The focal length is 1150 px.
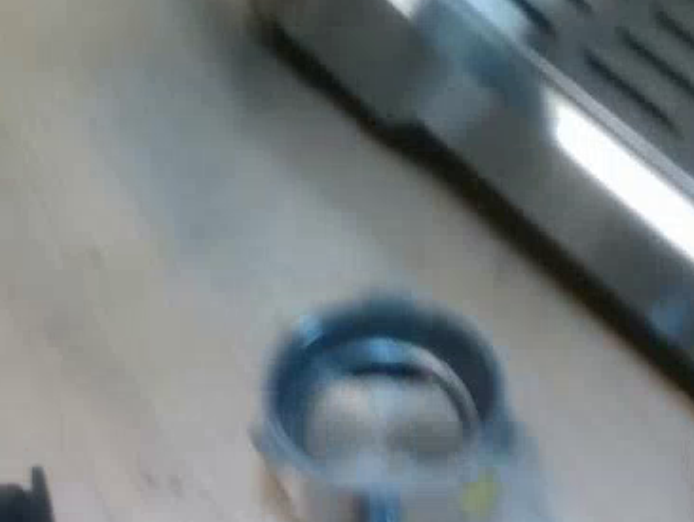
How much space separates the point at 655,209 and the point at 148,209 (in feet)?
0.49

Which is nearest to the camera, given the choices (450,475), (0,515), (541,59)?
(0,515)

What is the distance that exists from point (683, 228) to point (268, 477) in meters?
0.13

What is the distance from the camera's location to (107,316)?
1.079 feet

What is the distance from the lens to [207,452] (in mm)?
305

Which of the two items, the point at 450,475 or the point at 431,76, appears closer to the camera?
the point at 450,475

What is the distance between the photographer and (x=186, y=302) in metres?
0.33

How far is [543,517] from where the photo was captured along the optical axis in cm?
30.3

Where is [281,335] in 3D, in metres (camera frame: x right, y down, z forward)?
(-0.019, 0.021, 0.330)

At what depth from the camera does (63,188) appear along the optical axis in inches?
13.99

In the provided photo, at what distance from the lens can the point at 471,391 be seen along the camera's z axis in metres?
0.29

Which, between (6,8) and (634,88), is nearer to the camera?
(634,88)

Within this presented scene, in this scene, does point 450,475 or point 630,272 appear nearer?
point 450,475

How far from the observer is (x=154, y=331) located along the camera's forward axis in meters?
0.33

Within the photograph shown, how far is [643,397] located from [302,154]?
5.16 inches

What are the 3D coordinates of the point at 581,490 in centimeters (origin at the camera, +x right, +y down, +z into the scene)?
(6.3, 6.2, 30.8)

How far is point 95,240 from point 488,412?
5.22 inches

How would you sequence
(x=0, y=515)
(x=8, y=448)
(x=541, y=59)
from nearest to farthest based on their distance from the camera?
(x=0, y=515) → (x=8, y=448) → (x=541, y=59)

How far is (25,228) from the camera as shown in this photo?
0.34 metres

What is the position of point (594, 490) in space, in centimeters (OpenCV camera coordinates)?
(6.7, 6.2, 30.9)

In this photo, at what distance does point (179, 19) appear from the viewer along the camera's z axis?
0.41 metres

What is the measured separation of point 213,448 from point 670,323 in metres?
0.13

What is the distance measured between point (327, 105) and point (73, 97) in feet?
0.27
